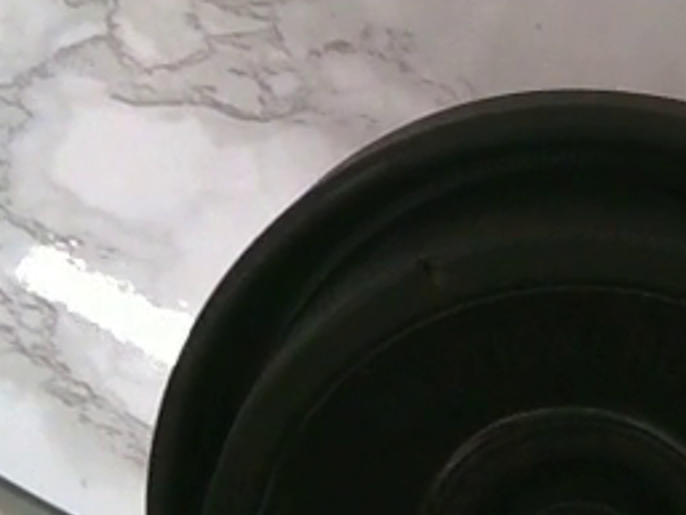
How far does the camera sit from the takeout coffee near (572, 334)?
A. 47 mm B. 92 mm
B

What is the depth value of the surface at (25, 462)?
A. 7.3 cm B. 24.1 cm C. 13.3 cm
B

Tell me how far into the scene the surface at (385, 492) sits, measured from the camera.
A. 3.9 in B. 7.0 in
A

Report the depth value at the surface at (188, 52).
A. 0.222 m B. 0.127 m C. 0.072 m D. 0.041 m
A

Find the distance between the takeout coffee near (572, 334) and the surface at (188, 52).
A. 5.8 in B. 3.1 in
A

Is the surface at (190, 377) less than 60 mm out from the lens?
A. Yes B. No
B

